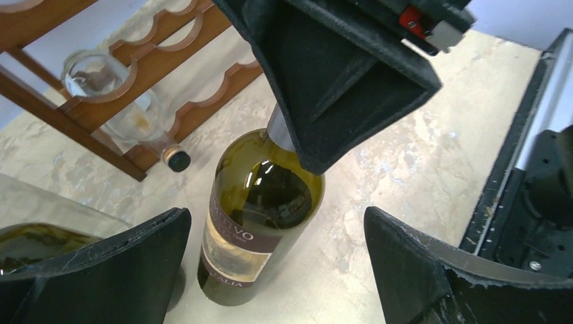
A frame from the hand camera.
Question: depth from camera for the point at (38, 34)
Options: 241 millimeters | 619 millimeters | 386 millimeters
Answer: 241 millimeters

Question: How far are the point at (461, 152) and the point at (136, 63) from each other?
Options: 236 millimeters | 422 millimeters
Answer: 422 millimeters

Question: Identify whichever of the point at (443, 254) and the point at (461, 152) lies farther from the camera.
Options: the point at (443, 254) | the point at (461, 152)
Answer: the point at (461, 152)

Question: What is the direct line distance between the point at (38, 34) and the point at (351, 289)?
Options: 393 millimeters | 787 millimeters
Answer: 393 millimeters

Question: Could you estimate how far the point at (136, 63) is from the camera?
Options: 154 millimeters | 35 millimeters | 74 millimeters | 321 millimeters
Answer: 321 millimeters

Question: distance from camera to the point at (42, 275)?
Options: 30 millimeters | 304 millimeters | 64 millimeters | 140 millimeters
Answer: 64 millimeters

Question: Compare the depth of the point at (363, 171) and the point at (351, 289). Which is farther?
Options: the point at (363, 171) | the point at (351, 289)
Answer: the point at (363, 171)

